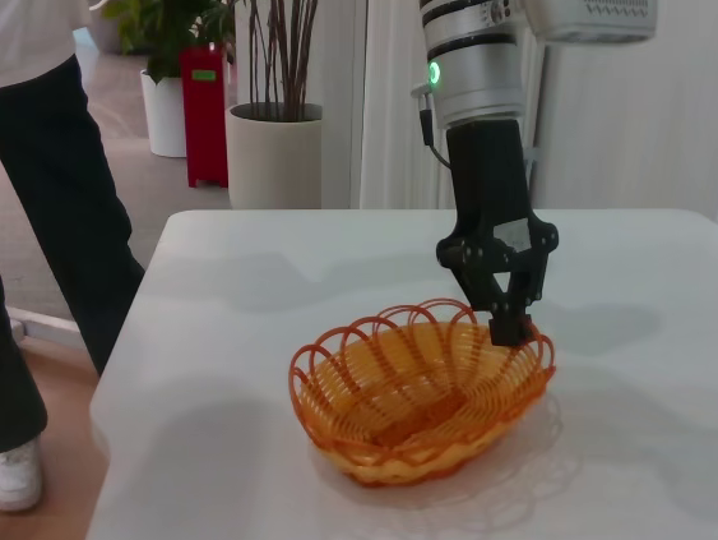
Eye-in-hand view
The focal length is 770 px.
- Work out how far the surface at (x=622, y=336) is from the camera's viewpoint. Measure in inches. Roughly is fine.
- The camera is 23 in from the surface at (x=622, y=336).
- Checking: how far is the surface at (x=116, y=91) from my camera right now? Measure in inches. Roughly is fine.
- Estimated at 194 in.
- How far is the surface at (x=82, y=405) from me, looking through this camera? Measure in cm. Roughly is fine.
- Looks like 178 cm.
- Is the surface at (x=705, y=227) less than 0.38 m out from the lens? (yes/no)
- No
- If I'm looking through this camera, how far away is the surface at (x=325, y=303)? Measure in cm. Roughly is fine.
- The surface at (x=325, y=303) sits about 63 cm away.
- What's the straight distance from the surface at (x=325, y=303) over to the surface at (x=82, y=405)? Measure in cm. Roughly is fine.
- That's roughly 133 cm.
